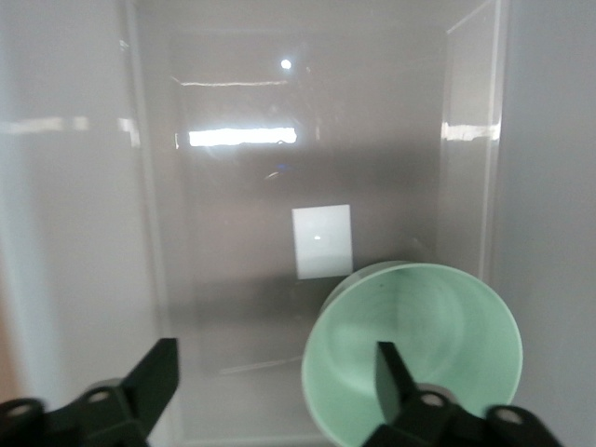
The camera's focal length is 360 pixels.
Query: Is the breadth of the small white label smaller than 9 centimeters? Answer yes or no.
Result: yes
